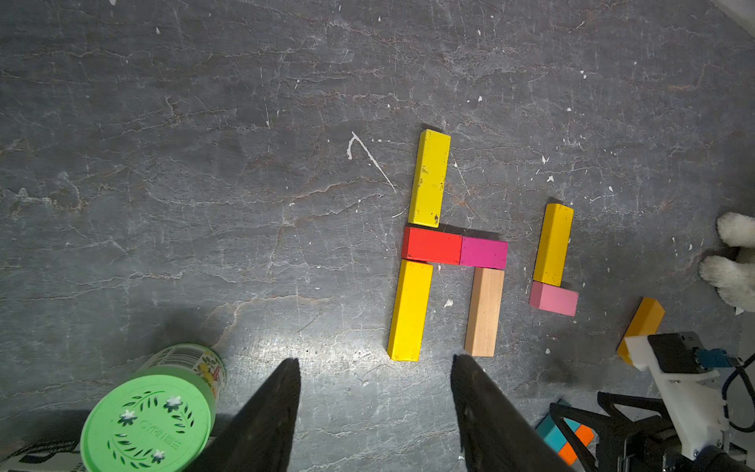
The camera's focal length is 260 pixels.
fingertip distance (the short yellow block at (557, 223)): 31.0 centimeters
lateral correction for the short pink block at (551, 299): Right
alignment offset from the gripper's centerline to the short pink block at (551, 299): Right: 20.6 centimeters, down: 12.3 centimeters
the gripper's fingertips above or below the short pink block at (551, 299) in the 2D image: Below
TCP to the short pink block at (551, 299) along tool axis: 17.8 centimeters
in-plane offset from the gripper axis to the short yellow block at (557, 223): Right: 21.4 centimeters, down: 5.0 centimeters
